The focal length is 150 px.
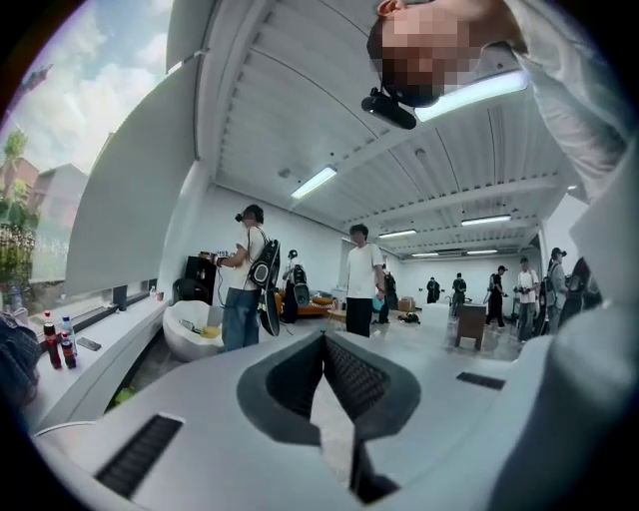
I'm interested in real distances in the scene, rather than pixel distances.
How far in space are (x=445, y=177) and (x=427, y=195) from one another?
0.644 meters

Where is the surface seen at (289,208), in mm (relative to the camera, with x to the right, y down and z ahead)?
(-830, -1312, 3875)

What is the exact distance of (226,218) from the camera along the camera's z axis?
306.8 cm

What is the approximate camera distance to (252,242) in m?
1.235

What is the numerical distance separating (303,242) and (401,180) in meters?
2.891

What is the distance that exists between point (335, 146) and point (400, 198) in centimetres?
188.5

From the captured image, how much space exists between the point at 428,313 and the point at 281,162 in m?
4.922

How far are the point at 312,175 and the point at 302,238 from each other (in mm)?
1888

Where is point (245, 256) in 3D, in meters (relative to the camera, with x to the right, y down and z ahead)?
(-0.632, -0.001, 1.196)

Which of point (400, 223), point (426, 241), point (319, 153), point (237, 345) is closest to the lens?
point (237, 345)

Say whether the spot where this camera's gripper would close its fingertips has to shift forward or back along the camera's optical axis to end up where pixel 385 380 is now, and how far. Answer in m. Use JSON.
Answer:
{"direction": "back", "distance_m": 0.057}

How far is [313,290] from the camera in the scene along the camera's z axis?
426.0cm

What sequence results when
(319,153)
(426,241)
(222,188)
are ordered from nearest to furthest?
(319,153), (222,188), (426,241)

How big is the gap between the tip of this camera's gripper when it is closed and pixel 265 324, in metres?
1.254

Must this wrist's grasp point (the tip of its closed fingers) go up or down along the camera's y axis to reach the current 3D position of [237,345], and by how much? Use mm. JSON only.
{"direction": "down", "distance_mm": 708}

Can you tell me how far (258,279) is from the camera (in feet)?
3.836

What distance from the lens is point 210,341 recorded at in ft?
3.758

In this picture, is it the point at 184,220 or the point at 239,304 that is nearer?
the point at 239,304

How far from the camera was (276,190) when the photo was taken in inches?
132.12

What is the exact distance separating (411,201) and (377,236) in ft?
6.651

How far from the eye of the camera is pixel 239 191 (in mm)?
3142

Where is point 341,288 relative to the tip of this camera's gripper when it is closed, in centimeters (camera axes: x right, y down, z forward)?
(68.2, 95.8, 457.7)

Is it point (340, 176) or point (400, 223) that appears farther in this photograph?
point (400, 223)

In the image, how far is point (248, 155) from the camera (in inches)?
88.47

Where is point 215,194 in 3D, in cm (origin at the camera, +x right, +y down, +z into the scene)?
(-241.6, -145.5, 292.0)

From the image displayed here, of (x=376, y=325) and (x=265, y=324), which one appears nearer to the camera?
(x=265, y=324)

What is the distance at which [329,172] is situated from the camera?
2.061 m
